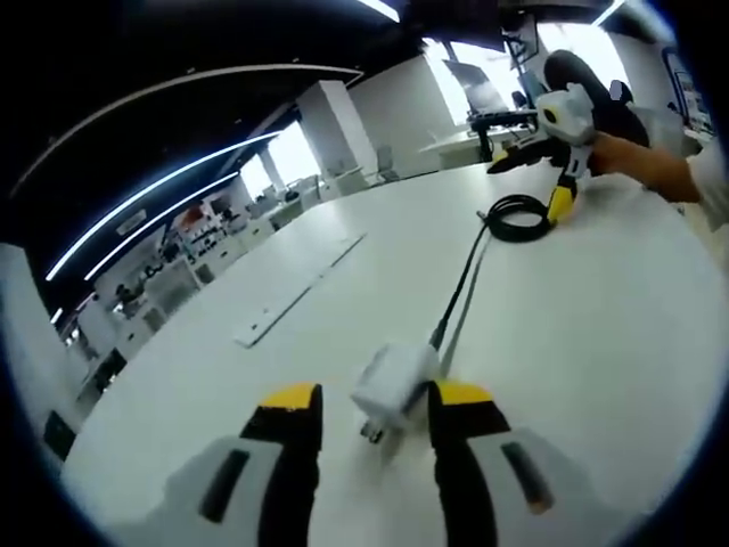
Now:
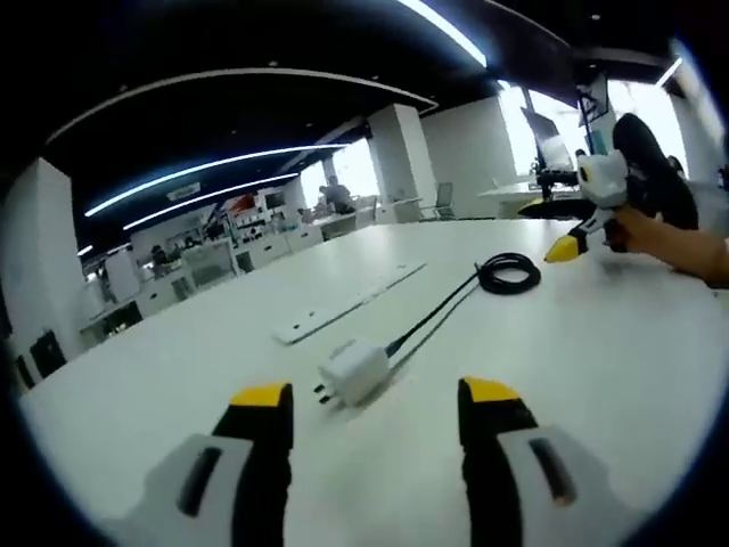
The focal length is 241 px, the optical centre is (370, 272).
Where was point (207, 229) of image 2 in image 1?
[163, 252]
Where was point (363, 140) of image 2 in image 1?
[295, 123]
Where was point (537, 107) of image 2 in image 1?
[461, 57]
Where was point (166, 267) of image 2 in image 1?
[134, 303]
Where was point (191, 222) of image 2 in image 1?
[146, 250]
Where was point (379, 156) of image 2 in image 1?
[313, 136]
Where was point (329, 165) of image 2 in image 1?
[266, 156]
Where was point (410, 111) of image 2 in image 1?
[337, 84]
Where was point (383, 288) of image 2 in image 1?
[329, 267]
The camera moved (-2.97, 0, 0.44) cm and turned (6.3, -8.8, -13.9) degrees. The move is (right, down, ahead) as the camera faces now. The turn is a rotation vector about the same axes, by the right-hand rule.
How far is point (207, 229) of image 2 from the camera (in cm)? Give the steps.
Same point in image 1: (163, 252)
Lens distortion: too large to triangulate
Depth by eye ≈ 480.3 cm
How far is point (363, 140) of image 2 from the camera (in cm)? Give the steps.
Same point in image 1: (295, 123)
Lens distortion: too large to triangulate
Depth by eye ≈ 510.5 cm
